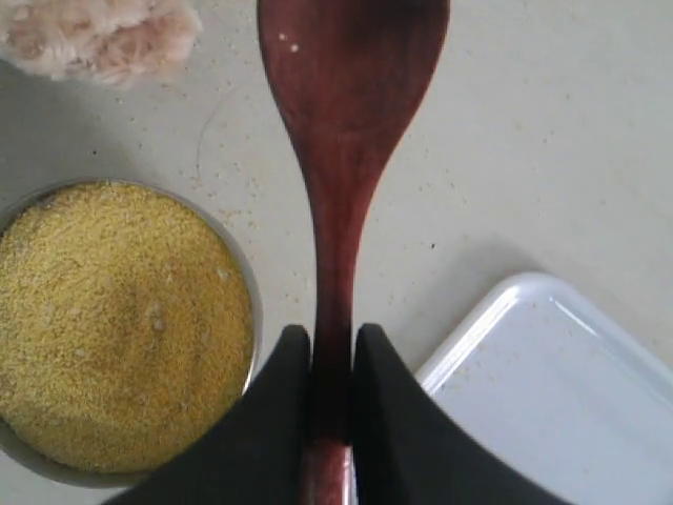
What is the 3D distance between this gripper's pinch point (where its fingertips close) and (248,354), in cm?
13.3

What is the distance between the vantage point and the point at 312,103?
0.349ft

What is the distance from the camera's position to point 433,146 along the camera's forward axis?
0.315m

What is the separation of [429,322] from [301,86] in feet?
0.758

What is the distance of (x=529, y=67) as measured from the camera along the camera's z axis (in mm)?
316

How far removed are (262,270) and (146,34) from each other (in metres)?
0.143

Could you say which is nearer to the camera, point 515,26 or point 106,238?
point 106,238

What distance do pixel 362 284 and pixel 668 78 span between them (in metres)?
0.222

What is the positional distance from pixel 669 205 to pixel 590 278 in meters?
0.064

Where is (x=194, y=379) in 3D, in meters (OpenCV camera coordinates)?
(-0.069, 0.073, 0.254)

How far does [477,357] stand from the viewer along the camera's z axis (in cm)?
31.0

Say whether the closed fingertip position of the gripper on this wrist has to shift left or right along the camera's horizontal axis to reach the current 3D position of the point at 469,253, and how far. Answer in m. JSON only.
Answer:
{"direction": "right", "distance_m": 0.082}

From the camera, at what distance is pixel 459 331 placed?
303mm

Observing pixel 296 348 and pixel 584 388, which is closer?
pixel 296 348

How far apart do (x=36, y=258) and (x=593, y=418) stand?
31.8cm

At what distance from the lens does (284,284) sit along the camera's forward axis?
0.314 metres

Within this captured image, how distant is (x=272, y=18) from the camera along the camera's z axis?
4.15 inches

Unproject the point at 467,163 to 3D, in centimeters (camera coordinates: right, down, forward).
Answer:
(8.0, -4.0, 31.4)

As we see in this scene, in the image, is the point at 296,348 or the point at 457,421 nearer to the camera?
the point at 296,348

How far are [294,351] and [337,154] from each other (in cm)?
4.1

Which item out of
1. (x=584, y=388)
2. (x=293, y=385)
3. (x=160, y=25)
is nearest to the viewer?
(x=293, y=385)

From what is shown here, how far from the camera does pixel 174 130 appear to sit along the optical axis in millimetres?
318

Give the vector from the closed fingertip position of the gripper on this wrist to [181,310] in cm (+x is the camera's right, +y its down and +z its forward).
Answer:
(-7.6, 0.8, 13.9)

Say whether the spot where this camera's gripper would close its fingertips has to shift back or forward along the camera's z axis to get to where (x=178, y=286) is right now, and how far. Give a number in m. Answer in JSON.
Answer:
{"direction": "forward", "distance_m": 0.137}

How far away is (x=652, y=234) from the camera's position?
311 millimetres

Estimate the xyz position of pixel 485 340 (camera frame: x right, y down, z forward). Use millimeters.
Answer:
(90, 65, 310)

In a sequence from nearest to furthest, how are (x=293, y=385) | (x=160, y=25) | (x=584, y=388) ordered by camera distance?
(x=293, y=385), (x=160, y=25), (x=584, y=388)
